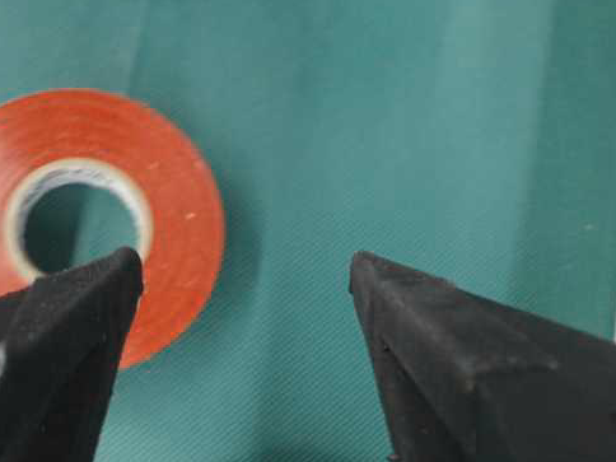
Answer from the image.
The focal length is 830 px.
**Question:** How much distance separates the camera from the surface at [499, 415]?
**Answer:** The surface at [499, 415] sits 8.6 centimeters from the camera.

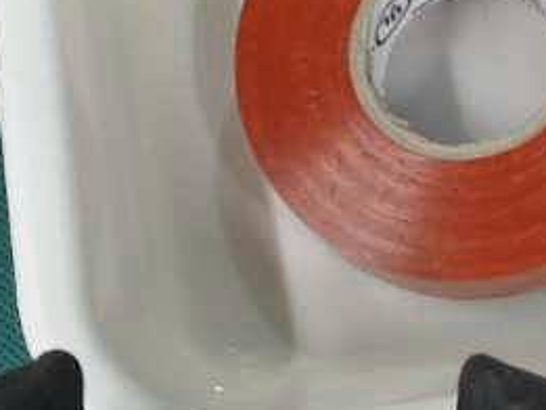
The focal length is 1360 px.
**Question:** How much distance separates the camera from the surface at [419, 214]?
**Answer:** The surface at [419, 214] sits 21.1 centimeters from the camera.

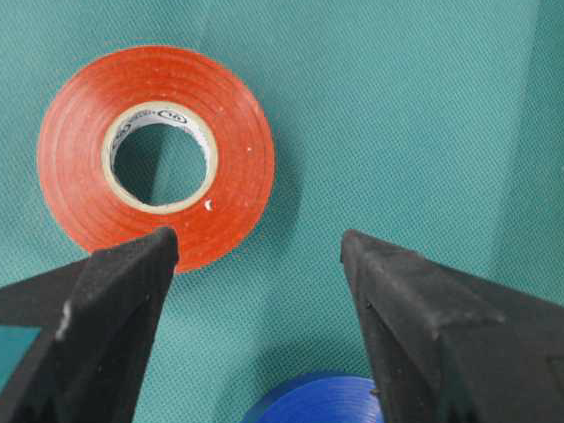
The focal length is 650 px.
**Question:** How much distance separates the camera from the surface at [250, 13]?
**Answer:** The surface at [250, 13] sits 23.8 centimeters from the camera.

